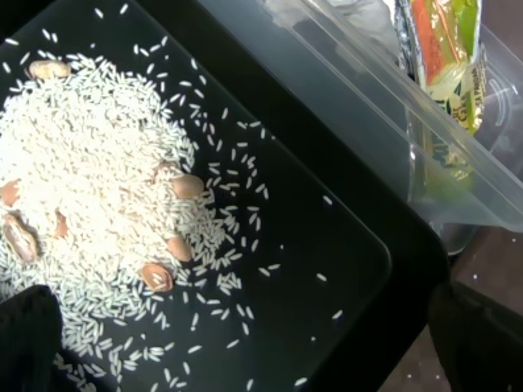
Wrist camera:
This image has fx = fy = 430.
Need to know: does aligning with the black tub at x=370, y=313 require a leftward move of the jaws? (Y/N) N
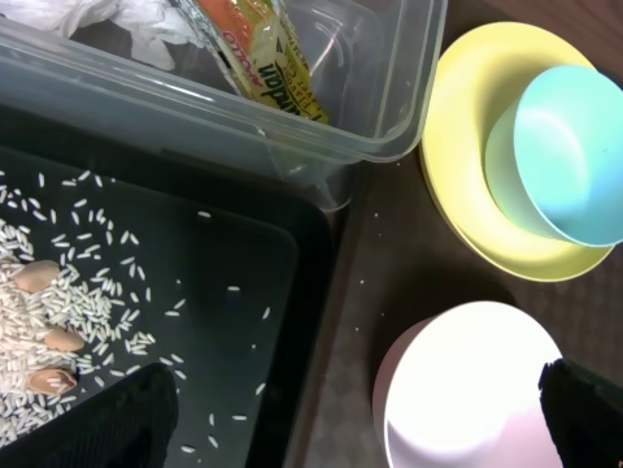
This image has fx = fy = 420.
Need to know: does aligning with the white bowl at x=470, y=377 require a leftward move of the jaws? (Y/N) N
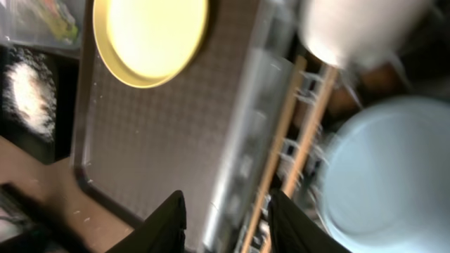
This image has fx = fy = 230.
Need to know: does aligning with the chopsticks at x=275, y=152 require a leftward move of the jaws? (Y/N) N
